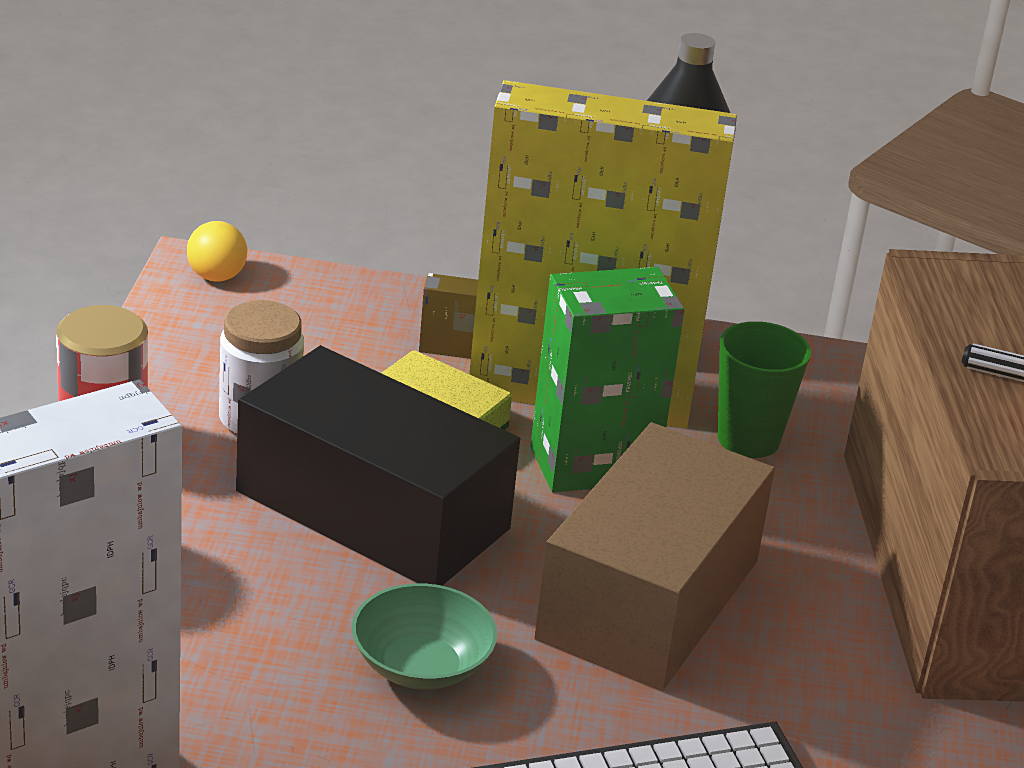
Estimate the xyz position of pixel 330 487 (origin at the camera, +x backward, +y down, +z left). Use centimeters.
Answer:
(-179.6, 8.2, 14.4)

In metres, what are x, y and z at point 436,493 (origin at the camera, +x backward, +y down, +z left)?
(-1.731, 0.084, 0.058)

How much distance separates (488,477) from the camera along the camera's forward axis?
1.782 m

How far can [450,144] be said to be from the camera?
13.741 feet

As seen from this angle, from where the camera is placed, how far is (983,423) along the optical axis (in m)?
1.672

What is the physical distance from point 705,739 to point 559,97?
22.01 inches

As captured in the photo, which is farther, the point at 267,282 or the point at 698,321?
the point at 267,282

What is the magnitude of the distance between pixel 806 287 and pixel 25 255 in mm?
1319

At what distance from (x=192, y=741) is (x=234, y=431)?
0.375 m

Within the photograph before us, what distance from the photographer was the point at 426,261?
3.832 metres

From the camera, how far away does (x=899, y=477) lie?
5.915 ft

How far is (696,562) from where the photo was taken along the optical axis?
1.683 meters

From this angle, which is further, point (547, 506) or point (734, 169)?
point (734, 169)

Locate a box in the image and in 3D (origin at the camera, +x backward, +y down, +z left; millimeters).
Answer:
(602, 370), at (-1843, -11, -74)

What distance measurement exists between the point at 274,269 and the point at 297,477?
39.7cm

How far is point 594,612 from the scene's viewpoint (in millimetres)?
1699

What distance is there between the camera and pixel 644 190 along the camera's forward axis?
1875 millimetres

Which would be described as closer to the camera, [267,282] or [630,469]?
[630,469]
